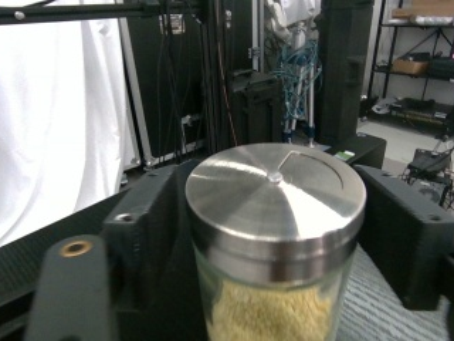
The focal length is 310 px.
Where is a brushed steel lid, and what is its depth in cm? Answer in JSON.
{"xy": [277, 195], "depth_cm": 8.0}
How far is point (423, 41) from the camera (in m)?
2.567
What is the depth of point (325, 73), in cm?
216.8
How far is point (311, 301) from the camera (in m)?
0.075
